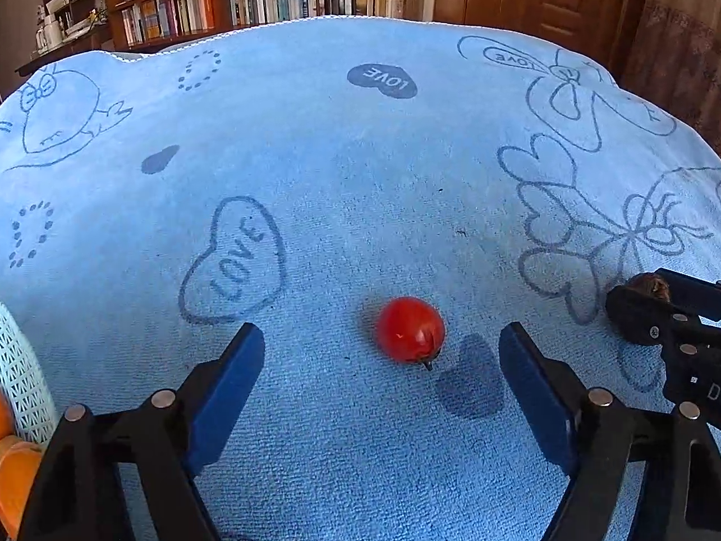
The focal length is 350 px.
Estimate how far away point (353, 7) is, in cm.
106.3
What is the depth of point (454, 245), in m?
0.179
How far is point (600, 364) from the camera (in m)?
0.133
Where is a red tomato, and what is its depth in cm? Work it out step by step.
Location: (410, 330)
Edge pixels: (378, 315), (442, 347)
Apparent span = sqrt((442 - 378)^2 + (347 - 315)^2) = 72 px
Actual span: about 2.8 cm
Depth = focal length * actual span / apparent span = 350 * 2.8 / 72 = 13.6 cm
